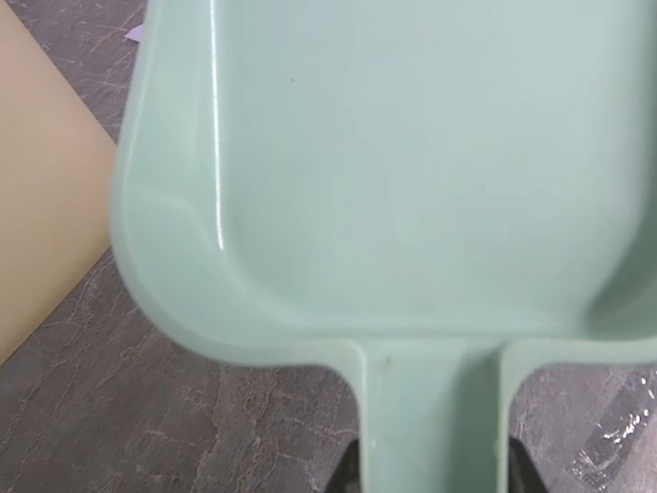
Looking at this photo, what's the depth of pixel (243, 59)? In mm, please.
132 mm

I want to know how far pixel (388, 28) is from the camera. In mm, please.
121 mm

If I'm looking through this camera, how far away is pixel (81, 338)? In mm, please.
294 mm

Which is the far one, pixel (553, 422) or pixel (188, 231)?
pixel (553, 422)

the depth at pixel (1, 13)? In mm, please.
225 mm

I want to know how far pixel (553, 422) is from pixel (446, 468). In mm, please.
179 mm

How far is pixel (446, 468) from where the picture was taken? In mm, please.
75 mm

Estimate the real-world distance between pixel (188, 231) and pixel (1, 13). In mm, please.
172 mm

